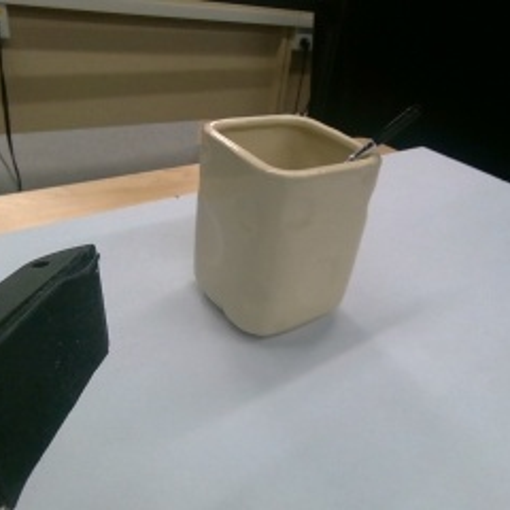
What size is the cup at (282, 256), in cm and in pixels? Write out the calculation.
Physical size ≈ 13.7 cm
Endpoints: (277, 333), (294, 115)
Size in the image = sqrt((294 - 277)^2 + (333 - 115)^2) = 219 px
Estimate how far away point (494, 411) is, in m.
0.258
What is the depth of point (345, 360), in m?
0.274
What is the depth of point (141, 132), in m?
2.424
